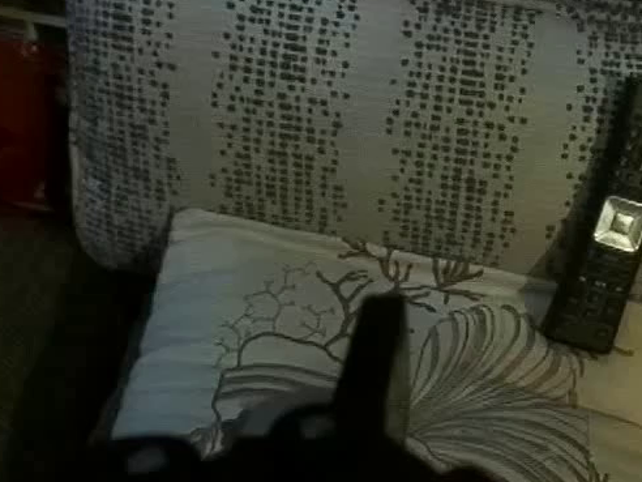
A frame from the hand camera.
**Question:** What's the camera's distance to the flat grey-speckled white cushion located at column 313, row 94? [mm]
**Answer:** Around 650 millimeters

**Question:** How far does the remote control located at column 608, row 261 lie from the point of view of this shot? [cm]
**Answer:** Around 62.9 centimeters

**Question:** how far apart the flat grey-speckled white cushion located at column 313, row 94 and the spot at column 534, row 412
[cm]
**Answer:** Around 26.3 centimeters

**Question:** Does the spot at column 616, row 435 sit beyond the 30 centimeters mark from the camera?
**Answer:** Yes

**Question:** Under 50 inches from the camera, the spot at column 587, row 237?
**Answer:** Yes

